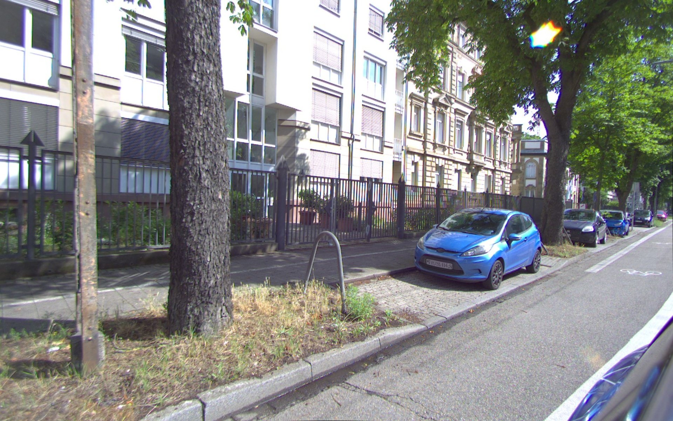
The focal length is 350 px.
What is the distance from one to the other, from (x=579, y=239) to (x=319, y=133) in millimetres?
12255

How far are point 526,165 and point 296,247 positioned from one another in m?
44.1

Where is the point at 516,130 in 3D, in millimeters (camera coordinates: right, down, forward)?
(18880, -7491, 35694)

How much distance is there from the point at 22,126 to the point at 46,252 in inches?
204

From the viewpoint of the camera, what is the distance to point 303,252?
28.6 ft

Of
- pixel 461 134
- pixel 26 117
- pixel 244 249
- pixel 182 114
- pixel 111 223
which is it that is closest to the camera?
pixel 182 114

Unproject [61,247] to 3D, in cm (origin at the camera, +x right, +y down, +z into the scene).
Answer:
(-513, 75, 661)

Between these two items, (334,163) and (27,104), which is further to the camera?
(334,163)

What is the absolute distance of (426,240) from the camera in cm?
715

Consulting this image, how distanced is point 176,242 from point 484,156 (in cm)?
3147

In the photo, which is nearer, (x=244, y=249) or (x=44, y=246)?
(x=44, y=246)

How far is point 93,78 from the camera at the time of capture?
2587 millimetres

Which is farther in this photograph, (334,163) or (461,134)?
(461,134)

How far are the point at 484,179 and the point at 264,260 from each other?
28574mm

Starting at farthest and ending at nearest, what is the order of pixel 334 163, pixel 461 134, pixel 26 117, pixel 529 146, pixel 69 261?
1. pixel 529 146
2. pixel 461 134
3. pixel 334 163
4. pixel 26 117
5. pixel 69 261

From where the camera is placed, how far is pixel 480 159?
29849 mm

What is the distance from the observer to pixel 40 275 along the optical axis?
5.65 metres

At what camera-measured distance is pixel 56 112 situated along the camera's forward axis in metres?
10.5

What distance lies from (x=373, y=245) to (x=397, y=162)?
13.3 m

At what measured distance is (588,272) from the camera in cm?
834

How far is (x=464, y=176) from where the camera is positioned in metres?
28.7

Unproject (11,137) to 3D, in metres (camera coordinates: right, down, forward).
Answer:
(-9.00, -1.87, 9.76)

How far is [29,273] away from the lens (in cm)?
555
